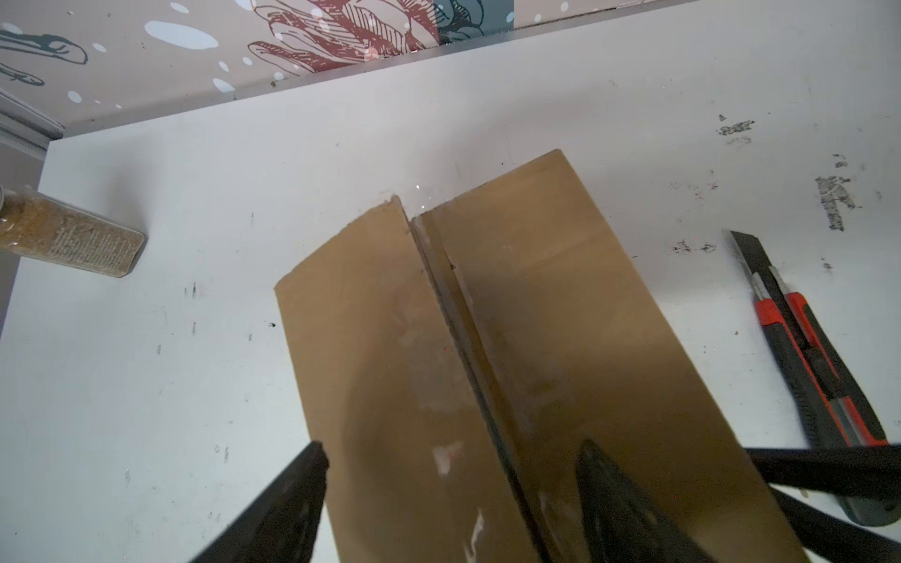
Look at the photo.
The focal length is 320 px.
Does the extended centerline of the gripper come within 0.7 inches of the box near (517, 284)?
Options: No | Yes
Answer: No
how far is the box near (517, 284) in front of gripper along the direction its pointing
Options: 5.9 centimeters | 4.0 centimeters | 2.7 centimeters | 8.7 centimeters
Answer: 4.0 centimeters
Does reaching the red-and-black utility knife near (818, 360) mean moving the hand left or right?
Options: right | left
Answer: right
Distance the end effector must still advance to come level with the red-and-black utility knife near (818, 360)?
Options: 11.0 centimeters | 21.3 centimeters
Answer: 11.0 centimeters
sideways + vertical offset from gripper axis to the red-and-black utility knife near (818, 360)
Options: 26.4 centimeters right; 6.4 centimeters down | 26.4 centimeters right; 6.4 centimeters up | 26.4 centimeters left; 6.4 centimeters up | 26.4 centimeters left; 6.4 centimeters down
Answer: 26.4 centimeters right; 6.4 centimeters down
